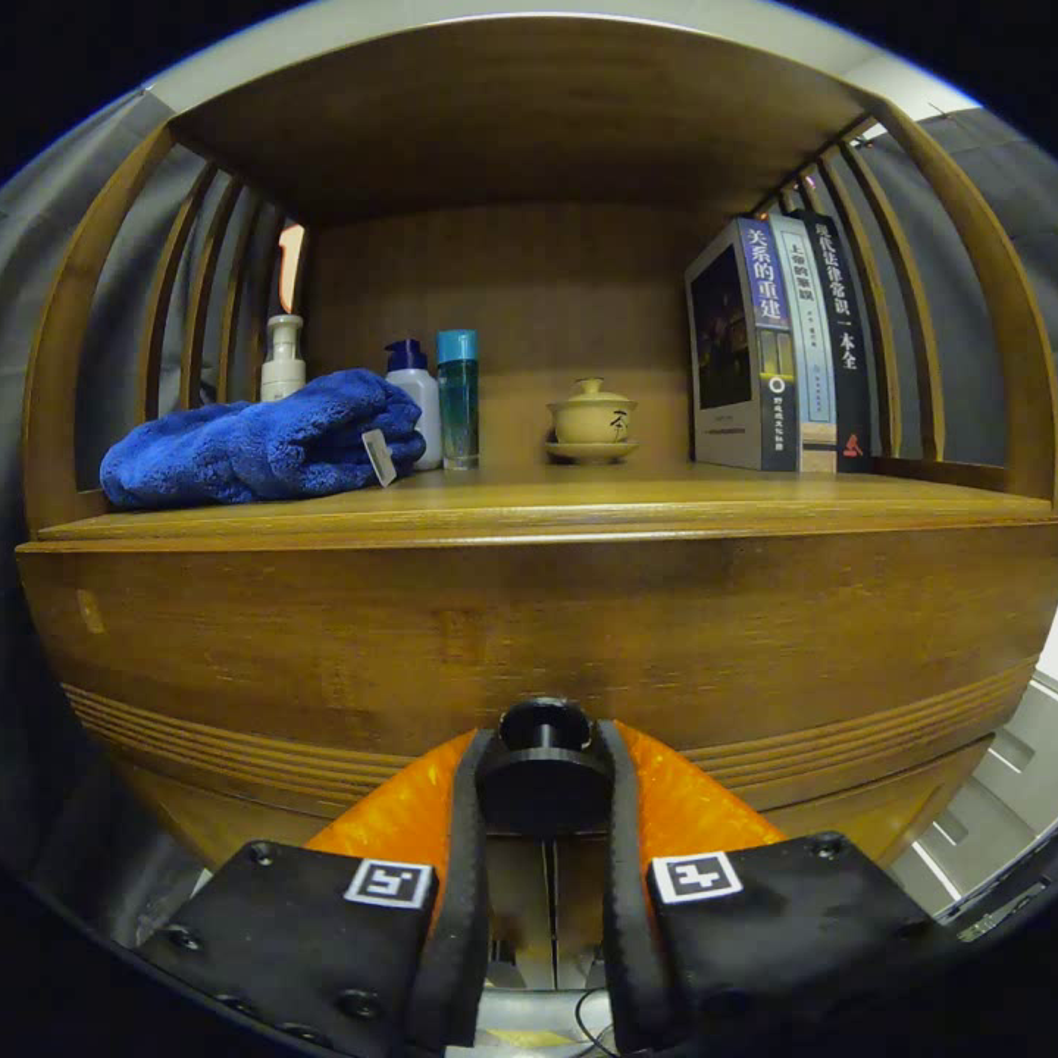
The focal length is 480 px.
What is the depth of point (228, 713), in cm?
16.1
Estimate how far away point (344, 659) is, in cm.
15.5
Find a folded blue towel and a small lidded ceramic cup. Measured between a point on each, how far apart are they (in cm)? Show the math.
Folded blue towel: pixel (262, 441), depth ≈ 18.4 cm
Small lidded ceramic cup: pixel (592, 420), depth ≈ 41.6 cm
Difference across the image ≈ 18.6 cm
Depth difference = 41.6 − 18.4 = 23.2 cm
Straight-line distance = √(difference across the image² + depth difference²) = √(18.6² + 23.2²) = 29.7 cm
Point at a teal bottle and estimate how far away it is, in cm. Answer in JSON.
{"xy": [459, 397], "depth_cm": 41.5}
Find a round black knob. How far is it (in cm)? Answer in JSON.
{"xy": [544, 764], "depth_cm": 11.6}
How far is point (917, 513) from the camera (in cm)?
15.3
